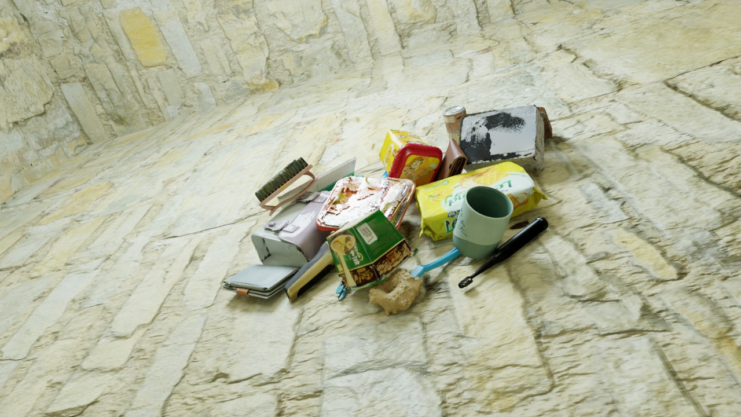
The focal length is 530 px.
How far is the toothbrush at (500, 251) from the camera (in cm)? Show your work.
Edges: (459, 286), (546, 219)
True span across the line of sight ≈ 18.7 cm
Apparent span = √((546 - 459)² + (286 - 219)²) = 110 px
Distance = focal length × true span / apparent span = 530 × 18.7 / 110 = 90.1 cm
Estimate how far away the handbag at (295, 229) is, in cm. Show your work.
Edges: (258, 256), (323, 203)
True span across the line of sight ≈ 18.3 cm
Apparent span = √((323 - 258)² + (256 - 203)²) = 84 px
Distance = focal length × true span / apparent span = 530 × 18.3 / 84 = 115.5 cm
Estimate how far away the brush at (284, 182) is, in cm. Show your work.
Edges: (261, 207), (312, 165)
True span across the line of sight ≈ 14.8 cm
Apparent span = √((312 - 261)² + (207 - 165)²) = 66 px
Distance = focal length × true span / apparent span = 530 × 14.8 / 66 = 118.8 cm
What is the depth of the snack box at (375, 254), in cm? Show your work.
Edges: (336, 272), (401, 233)
True span across the line of sight ≈ 13.2 cm
Apparent span = √((401 - 336)² + (272 - 233)²) = 76 px
Distance = focal length × true span / apparent span = 530 × 13.2 / 76 = 92.1 cm
